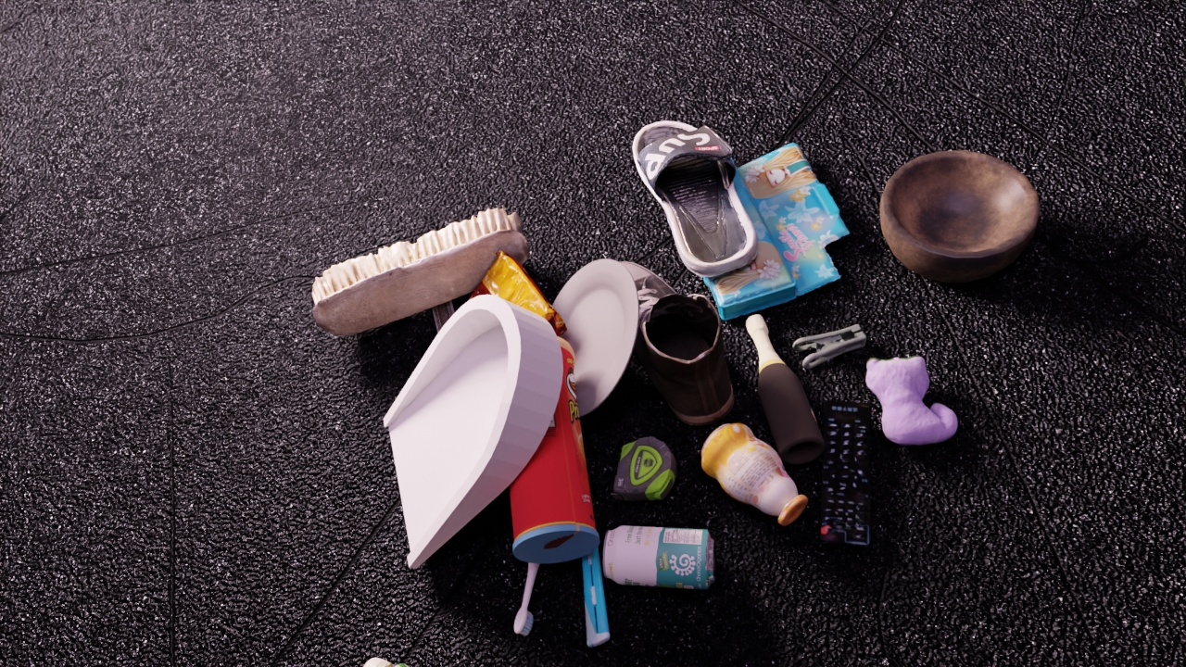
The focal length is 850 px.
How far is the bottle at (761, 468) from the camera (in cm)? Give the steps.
Edges: (709, 435), (800, 514)
Physical span across the view: about 11.7 cm
Apparent span = sqrt((800 - 709)^2 + (514 - 435)^2) = 121 px
Distance = focal length * physical span / apparent span = 850 * 11.7 / 121 = 82.2 cm
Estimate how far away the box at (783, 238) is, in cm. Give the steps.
Edges: (703, 280), (841, 216)
Physical span across the view: about 18.3 cm
Apparent span = sqrt((841 - 703)^2 + (280 - 216)^2) = 152 px
Distance = focal length * physical span / apparent span = 850 * 18.3 / 152 = 102.3 cm
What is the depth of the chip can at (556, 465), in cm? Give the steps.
Edges: (557, 339), (587, 555)
Physical span across the view: about 21.7 cm
Apparent span = sqrt((587 - 557)^2 + (555 - 339)^2) = 218 px
Distance = focal length * physical span / apparent span = 850 * 21.7 / 218 = 84.6 cm
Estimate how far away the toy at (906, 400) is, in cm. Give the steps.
Edges: (868, 360), (955, 433)
Physical span across the view: about 11.4 cm
Apparent span = sqrt((955 - 868)^2 + (433 - 360)^2) = 114 px
Distance = focal length * physical span / apparent span = 850 * 11.4 / 114 = 85.0 cm
